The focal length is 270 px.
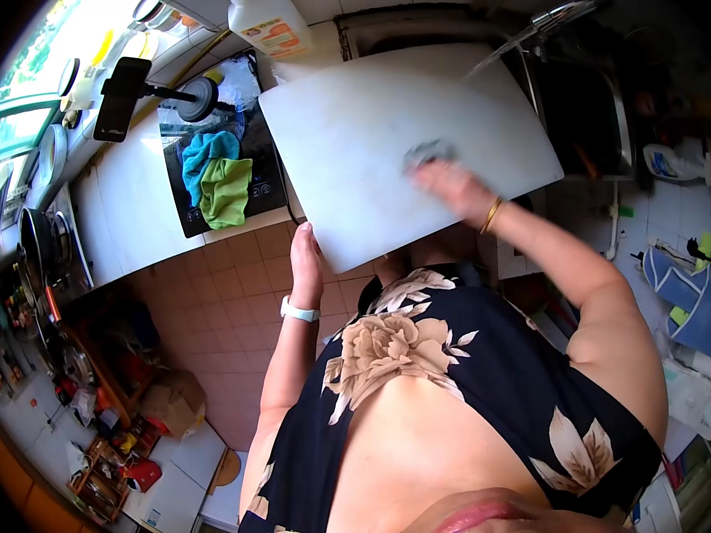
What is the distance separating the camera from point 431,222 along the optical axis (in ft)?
1.474

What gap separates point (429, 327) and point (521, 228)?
0.226m

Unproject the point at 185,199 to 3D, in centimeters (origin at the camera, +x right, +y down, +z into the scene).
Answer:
(-40.2, -16.3, 54.1)

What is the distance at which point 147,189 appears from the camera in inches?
23.95

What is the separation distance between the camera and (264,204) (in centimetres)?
54.3

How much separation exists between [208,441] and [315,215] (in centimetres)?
269.9

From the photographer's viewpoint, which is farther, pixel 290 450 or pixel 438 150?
pixel 438 150

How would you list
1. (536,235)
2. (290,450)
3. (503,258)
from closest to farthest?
1. (290,450)
2. (536,235)
3. (503,258)

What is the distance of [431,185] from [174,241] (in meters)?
0.670

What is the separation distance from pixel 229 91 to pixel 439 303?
0.588 m

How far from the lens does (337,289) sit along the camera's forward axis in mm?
1536

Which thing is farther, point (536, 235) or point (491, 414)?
point (536, 235)

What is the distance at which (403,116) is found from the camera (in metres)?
0.436

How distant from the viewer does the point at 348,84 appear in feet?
1.439

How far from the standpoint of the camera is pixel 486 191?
39.2 centimetres

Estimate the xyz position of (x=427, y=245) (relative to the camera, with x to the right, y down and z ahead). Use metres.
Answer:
(0.323, -0.097, 1.204)

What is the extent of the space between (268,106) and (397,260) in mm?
1072

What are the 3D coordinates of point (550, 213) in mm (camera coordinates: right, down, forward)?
(1028, -299, 1163)

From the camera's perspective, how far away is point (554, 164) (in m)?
0.461

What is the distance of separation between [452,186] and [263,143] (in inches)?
14.59

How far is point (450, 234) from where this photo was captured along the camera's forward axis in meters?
1.244

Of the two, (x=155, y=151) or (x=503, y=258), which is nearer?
(x=155, y=151)

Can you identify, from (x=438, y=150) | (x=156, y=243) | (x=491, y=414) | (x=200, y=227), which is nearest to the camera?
(x=491, y=414)
